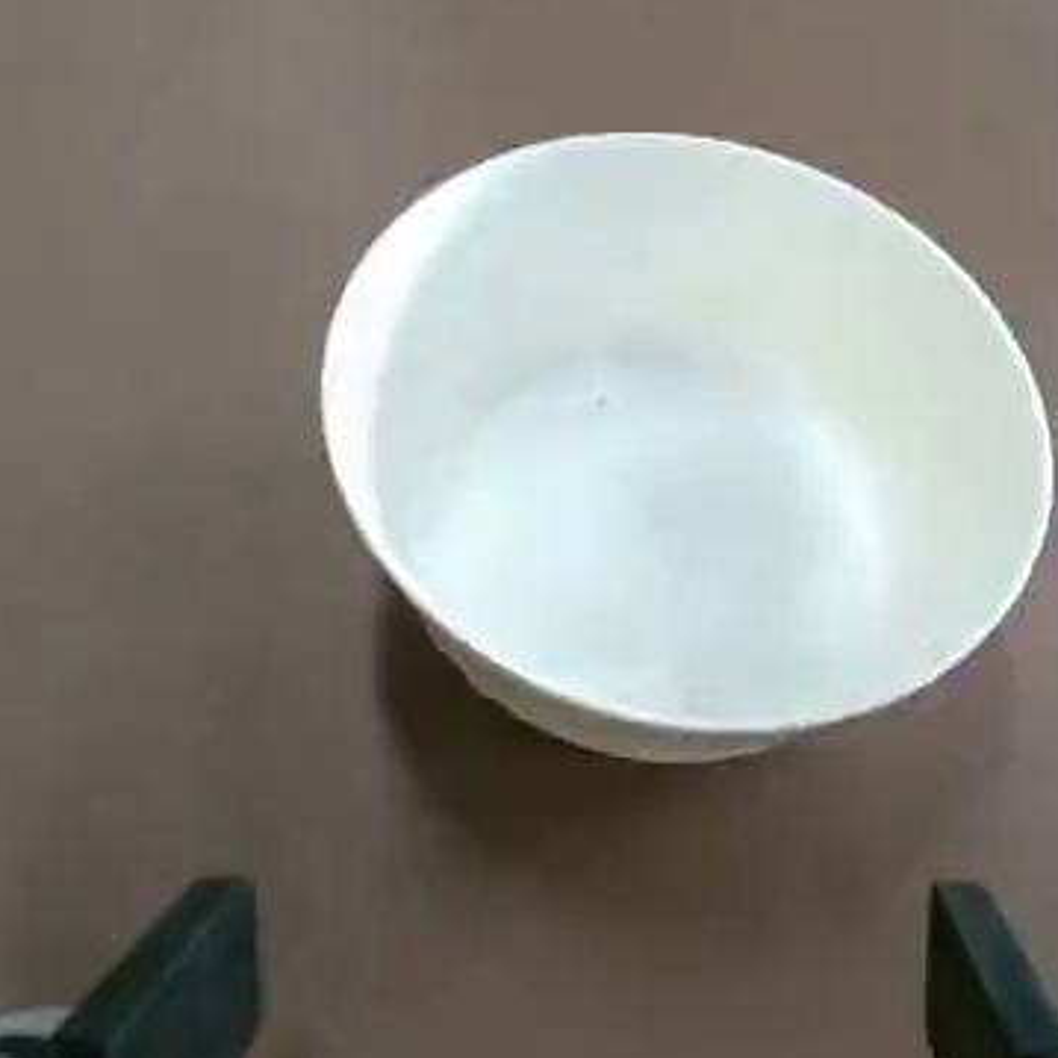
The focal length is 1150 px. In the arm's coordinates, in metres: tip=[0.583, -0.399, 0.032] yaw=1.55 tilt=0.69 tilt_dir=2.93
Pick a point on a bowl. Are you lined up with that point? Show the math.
Bowl: at (688, 437)
Going straight down, the gripper lands at: (579, 947)
Gap right in the image ≈ 0.018 m
Gap up in the image ≈ 0.100 m
Image right, in the arm's axes = (cos(yaw), sin(yaw)) = (cos(1.55), sin(1.55)) = (0.021, 1.000)
Image up, in the arm's axes = (-sin(yaw), cos(yaw)) = (-1.000, 0.021)
Move = gap right × image right + gap up × image up = 0.018 × (0.021, 1.000) + 0.100 × (-1.000, 0.021) = (-0.100, 0.020) m
New position = tip + move = (0.583, -0.399) + (-0.100, 0.020) = (0.483, -0.379) m
Length of the move = √((-0.100)² + 0.020²) = 0.102 m
Lined up (within 0.02 m)? 0.102 ≥ 0.02, so no
